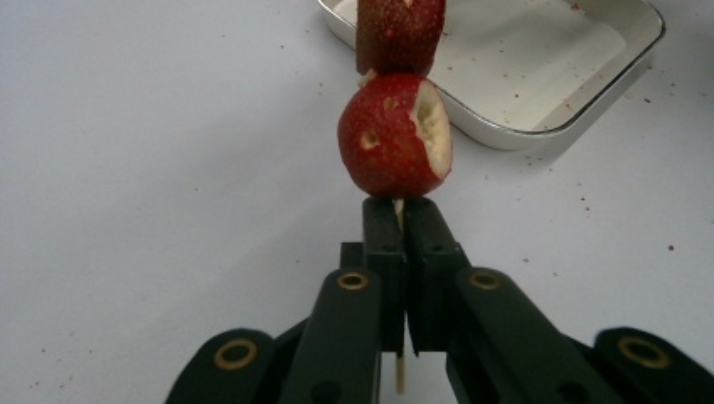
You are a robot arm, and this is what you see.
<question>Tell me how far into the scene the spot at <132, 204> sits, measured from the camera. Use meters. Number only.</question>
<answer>0.139</answer>
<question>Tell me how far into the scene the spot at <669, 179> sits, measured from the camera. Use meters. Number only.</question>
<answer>0.163</answer>
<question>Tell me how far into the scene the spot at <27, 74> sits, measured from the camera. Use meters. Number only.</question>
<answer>0.171</answer>
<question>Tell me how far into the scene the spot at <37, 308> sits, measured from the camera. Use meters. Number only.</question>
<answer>0.118</answer>
